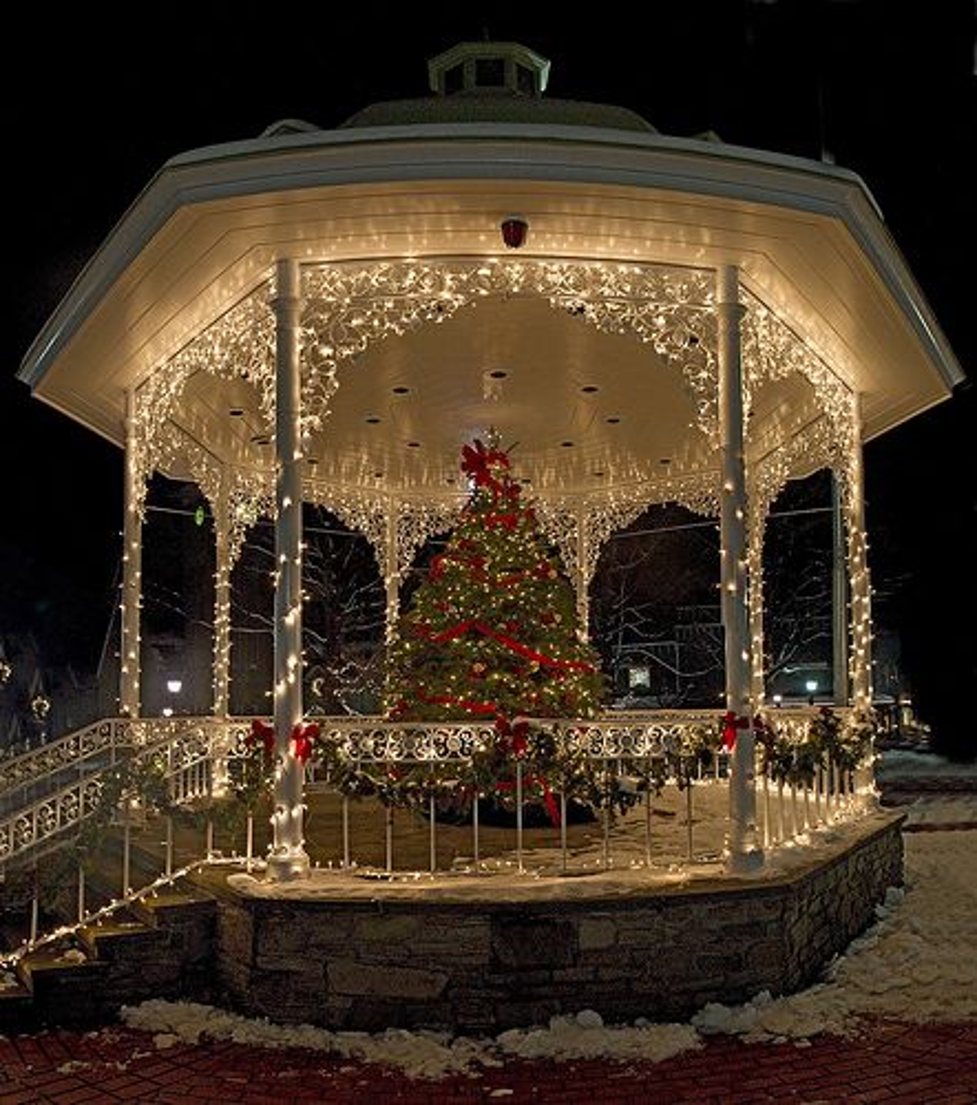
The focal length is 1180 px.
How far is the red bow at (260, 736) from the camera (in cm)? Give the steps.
Opposite edges: (265, 722), (265, 757)
Real size ≈ 20.1 cm
Apparent size = 757 - 722 = 35 px
Distance = focal length · real size / apparent size = 1180 · 20.1 / 35 = 677.7 cm
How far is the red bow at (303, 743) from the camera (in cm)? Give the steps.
Opposite edges: (315, 722), (301, 763)
Real size ≈ 24.5 cm
Apparent size = √((315 - 301)² + (763 - 722)²) = 43 px
Distance = focal length · real size / apparent size = 1180 · 24.5 / 43 = 672.3 cm
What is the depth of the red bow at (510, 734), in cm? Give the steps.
Opposite edges: (517, 718), (517, 757)
Real size ≈ 21.6 cm
Apparent size = 757 - 718 = 39 px
Distance = focal length · real size / apparent size = 1180 · 21.6 / 39 = 653.5 cm
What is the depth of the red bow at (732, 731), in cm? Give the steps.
Opposite edges: (730, 710), (730, 754)
Real size ≈ 25.2 cm
Apparent size = 754 - 710 = 44 px
Distance = focal length · real size / apparent size = 1180 · 25.2 / 44 = 675.8 cm
